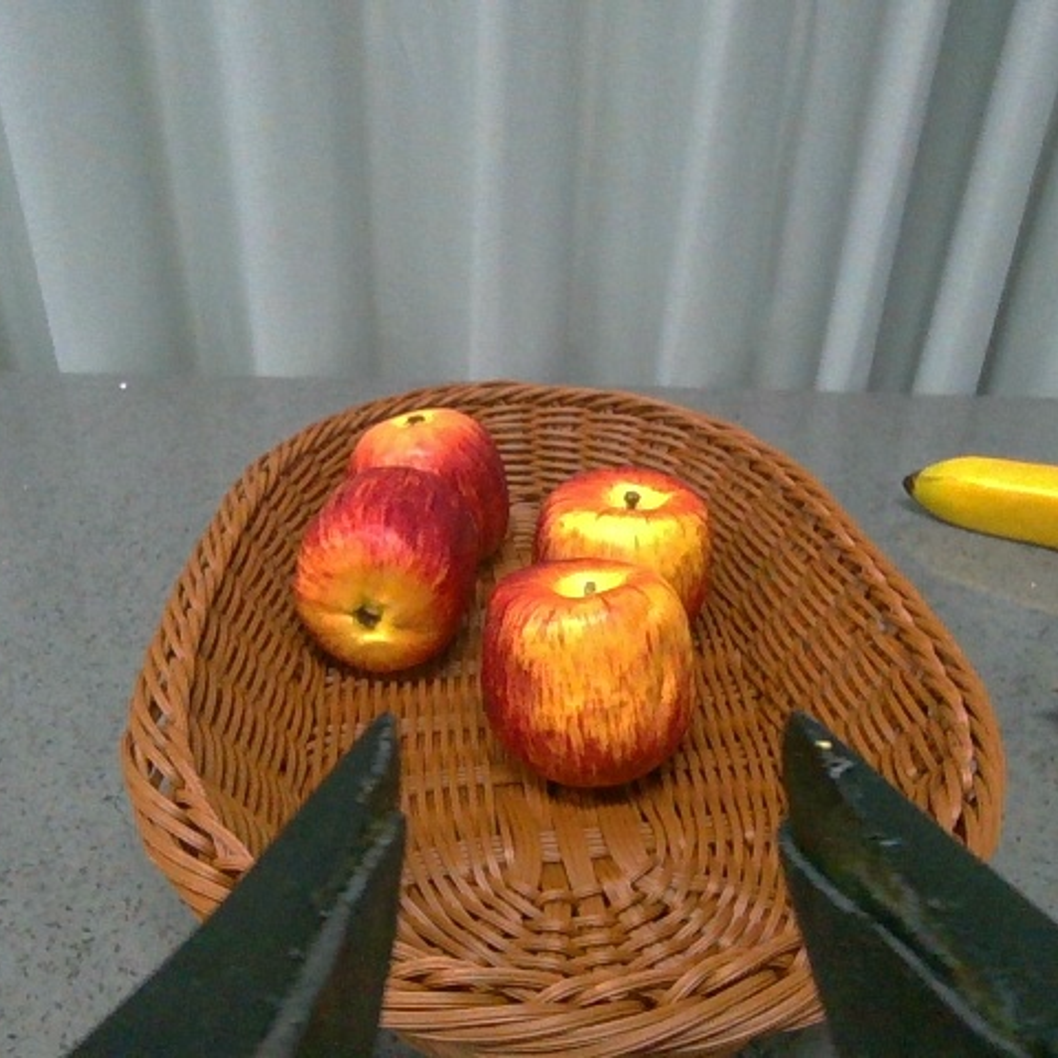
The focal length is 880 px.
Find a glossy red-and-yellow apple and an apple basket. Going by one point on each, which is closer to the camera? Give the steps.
Glossy red-and-yellow apple: at (444, 441), depth ≈ 36.3 cm
Apple basket: at (591, 924), depth ≈ 24.1 cm
Comparison: 24.1 < 36.3
Closer: apple basket
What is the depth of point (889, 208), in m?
0.595
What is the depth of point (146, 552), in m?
0.432
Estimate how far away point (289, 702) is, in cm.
30.4
